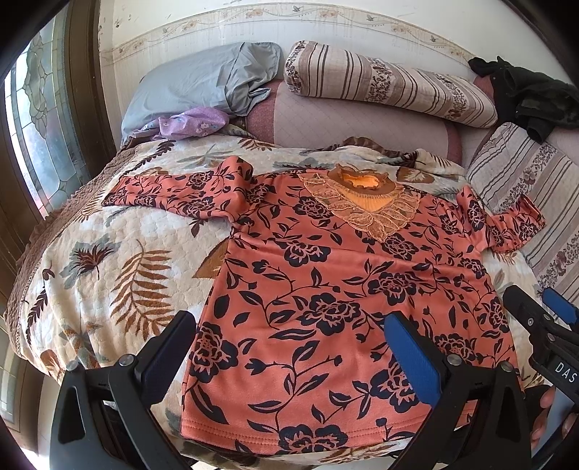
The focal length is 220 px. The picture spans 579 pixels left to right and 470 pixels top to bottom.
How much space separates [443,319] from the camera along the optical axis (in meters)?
0.244

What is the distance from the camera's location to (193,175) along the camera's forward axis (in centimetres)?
45.9

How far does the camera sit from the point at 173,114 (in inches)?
22.85

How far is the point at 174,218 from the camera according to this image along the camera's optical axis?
37.4cm

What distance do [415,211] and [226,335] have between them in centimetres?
43.4

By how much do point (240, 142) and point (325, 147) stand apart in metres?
0.262

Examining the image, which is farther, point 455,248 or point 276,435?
point 455,248

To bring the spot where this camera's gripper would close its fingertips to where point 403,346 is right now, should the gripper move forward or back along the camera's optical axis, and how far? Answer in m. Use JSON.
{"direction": "back", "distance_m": 0.044}

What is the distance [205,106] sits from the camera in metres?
0.573

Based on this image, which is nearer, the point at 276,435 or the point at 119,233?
the point at 276,435

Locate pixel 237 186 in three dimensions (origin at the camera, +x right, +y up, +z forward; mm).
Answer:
(-90, 109, 374)

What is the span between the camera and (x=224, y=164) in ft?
1.369

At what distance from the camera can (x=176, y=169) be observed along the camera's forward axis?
50.4 centimetres

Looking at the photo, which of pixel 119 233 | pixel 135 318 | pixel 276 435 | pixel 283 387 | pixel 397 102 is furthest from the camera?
pixel 397 102

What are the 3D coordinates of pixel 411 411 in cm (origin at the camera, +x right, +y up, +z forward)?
(13.2, -17.5, 16.2)

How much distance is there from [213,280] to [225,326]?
0.250ft

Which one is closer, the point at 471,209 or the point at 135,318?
the point at 135,318

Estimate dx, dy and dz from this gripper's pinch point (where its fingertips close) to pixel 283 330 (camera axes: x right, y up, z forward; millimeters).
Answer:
(-5, -56, 104)

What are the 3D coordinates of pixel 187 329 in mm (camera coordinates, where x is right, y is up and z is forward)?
(-49, -39, 94)

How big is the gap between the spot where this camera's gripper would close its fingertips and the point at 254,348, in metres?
0.122

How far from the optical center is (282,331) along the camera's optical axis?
234mm

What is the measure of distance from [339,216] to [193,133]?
0.503 m

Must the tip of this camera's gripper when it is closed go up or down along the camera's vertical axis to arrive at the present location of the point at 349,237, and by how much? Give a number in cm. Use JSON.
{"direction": "up", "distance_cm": 5.3}

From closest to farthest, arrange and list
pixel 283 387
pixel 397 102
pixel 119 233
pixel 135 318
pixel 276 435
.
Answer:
pixel 276 435, pixel 283 387, pixel 135 318, pixel 119 233, pixel 397 102

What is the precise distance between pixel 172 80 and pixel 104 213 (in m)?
0.611

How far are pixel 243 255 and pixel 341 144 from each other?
1.677 feet

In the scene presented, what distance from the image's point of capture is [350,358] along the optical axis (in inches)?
8.15
